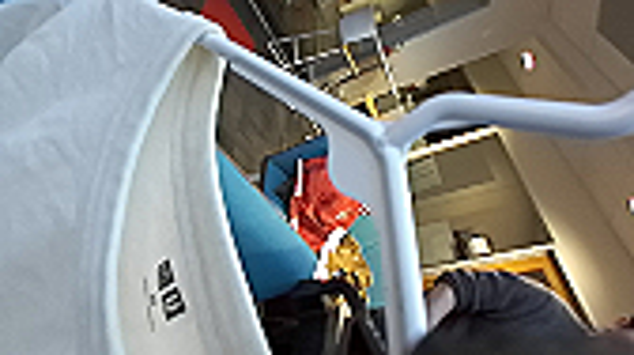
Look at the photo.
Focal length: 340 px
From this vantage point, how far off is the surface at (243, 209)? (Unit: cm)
75.1
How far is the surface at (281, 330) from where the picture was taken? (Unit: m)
0.885
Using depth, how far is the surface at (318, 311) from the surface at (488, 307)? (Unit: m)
0.490
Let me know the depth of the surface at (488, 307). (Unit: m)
0.952
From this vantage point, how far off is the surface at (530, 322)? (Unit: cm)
90.1
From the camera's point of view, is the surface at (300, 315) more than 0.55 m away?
yes
